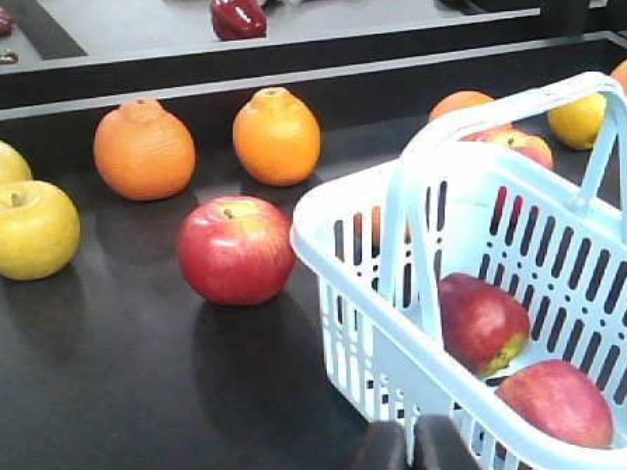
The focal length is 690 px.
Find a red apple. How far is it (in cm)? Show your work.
Position in the image: (234, 250)
Opposite edges: (237, 195), (237, 305)
Span in pixels = 305 − 195 = 110 px
True span ≈ 9.2 cm
Depth = focal length × true span ÷ span in pixels = 690 × 9.2 ÷ 110 = 57.7 cm
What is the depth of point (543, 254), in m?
0.589
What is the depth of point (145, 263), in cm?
62.8
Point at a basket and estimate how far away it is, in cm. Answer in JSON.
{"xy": [480, 195], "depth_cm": 54.7}
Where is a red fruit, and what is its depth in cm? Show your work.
Position in the image: (553, 394)
Opposite edges: (518, 372), (611, 434)
Span in pixels = √((611 − 518)² + (434 − 372)²) = 112 px
True span ≈ 7.0 cm
Depth = focal length × true span ÷ span in pixels = 690 × 7.0 ÷ 112 = 43.1 cm
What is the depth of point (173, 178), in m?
0.685
